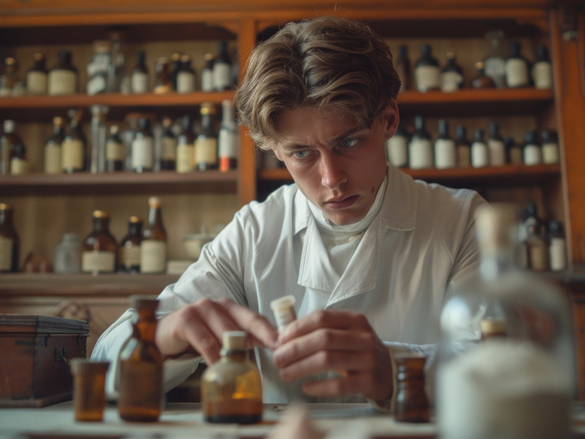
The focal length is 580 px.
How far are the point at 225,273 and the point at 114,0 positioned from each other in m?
1.50

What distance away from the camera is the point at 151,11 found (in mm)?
2339

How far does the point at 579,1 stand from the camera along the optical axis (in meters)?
2.17

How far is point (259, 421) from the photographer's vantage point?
0.66 m

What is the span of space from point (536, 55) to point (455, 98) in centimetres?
43

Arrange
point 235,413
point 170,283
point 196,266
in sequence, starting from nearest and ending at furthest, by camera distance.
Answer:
point 235,413 → point 196,266 → point 170,283

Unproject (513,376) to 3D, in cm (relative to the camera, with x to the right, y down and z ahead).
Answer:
(16, 11, 42)

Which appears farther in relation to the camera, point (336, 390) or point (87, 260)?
point (87, 260)

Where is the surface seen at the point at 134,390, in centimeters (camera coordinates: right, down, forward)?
(-18, 19, 65)

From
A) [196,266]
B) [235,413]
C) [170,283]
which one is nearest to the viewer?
[235,413]

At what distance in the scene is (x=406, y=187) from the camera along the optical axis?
4.55 ft

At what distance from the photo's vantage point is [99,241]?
235 cm

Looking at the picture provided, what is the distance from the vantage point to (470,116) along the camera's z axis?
8.14ft

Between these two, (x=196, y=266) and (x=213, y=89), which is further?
(x=213, y=89)

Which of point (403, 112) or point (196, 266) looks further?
point (403, 112)

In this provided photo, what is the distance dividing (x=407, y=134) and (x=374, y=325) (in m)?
1.28

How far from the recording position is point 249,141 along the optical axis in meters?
2.26

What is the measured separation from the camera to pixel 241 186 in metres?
2.24

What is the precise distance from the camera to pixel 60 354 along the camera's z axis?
1041mm

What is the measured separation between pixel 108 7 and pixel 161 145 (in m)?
0.59

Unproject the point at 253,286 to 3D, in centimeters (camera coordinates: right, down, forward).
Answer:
(-9, 16, 138)

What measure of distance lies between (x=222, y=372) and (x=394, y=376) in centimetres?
24

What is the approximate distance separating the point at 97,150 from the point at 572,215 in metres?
1.89
